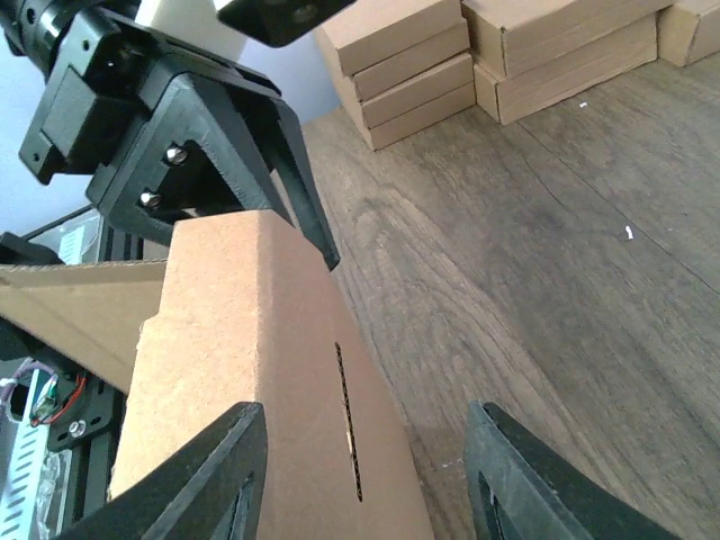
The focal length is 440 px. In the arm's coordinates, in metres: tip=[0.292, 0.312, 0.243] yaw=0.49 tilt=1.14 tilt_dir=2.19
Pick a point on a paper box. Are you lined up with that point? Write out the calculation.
Paper box: pixel (515, 34)
Spot straight below the gripper: below the image
Error right in the image ≈ 0.118 m
Error up in the image ≈ 0.408 m
Image right, in the arm's axes = (cos(yaw), sin(yaw)) = (cos(0.49), sin(0.49)) = (0.882, 0.471)
Image up, in the arm's axes = (-sin(yaw), cos(yaw)) = (-0.471, 0.882)
Move = error right · image right + error up · image up = 0.118 · (0.882, 0.471) + 0.408 · (-0.471, 0.882) = (-0.088, 0.415) m
New position = tip + move = (0.292, 0.312) + (-0.088, 0.415) = (0.204, 0.727) m
Distance to move = √((-0.088)² + 0.415²) = 0.424 m
Lined up (within 0.02 m)? 0.424 ≥ 0.02, so no
